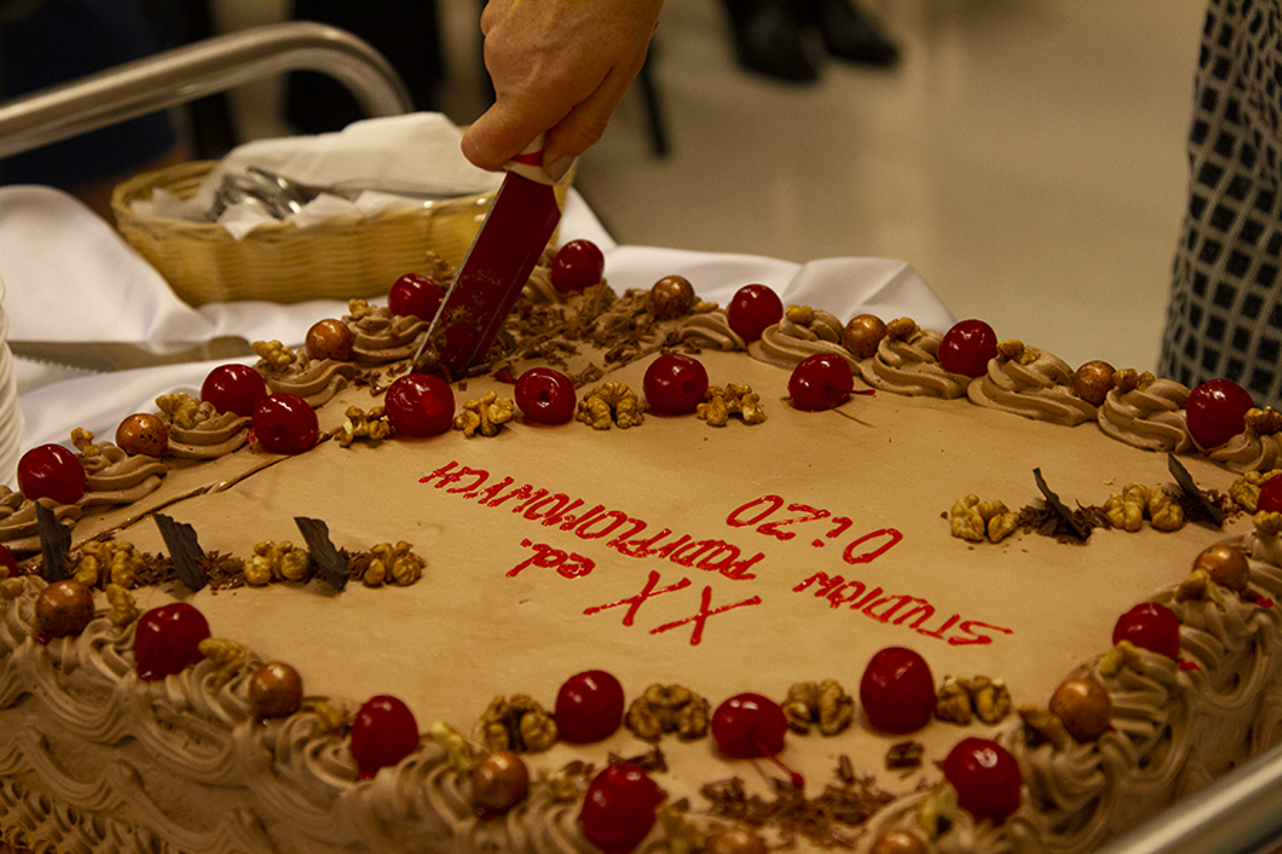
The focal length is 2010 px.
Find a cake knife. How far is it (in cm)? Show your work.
Pixel: (130, 352)
Opposite edges: (16, 355), (252, 349)
Size in the image = √((252 - 16)² + (355 - 349)²) = 236 px
Real size ≈ 11.0 cm
Distance = focal length · real size / size in the image = 2010 · 11.0 / 236 = 93.7 cm
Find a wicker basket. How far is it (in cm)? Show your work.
Pixel: (291, 246)
Opposite edges: (120, 229), (560, 199)
Size in the image = √((560 - 120)² + (229 - 199)²) = 441 px
Real size ≈ 21.2 cm
Distance = focal length · real size / size in the image = 2010 · 21.2 / 441 = 96.6 cm
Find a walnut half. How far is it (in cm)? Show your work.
Pixel: (668, 713)
Opposite edges: (624, 718), (708, 713)
Size in the image = √((708 - 624)² + (718 - 713)²) = 84 px
Real size ≈ 2.6 cm
Distance = focal length · real size / size in the image = 2010 · 2.6 / 84 = 62.2 cm
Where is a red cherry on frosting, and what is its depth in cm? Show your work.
Pixel: (985, 779)
Opposite edges: (960, 740), (1009, 816)
Size in the image = √((1009 - 960)² + (816 - 740)²) = 90 px
Real size ≈ 2.7 cm
Distance = focal length · real size / size in the image = 2010 · 2.7 / 90 = 60.3 cm
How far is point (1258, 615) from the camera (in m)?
0.655
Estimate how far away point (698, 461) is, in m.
0.755
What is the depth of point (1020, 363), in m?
0.779
